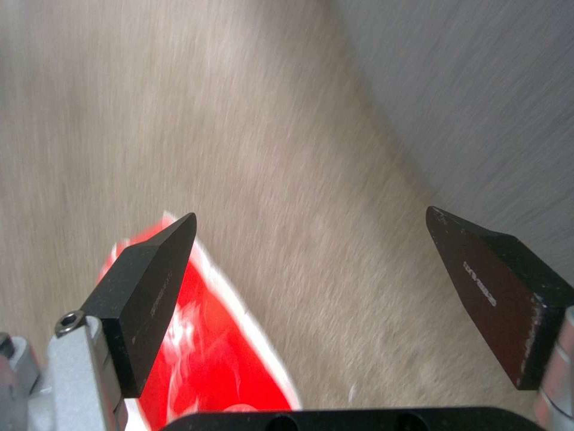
Say how far point (x=452, y=243) is from point (x=503, y=331). (Unit: centimeters)
Answer: ~3.0 centimetres
What is the depth value of point (x=503, y=331), in centimeters?
Answer: ~8.6 centimetres
Tell me the distance from the viewpoint to point (x=452, y=243). (Unit: centimeters)
Answer: ~10.9 centimetres
How far is point (x=268, y=343) from me, looking through this camera, in centimeters?
Answer: ~26.0 centimetres
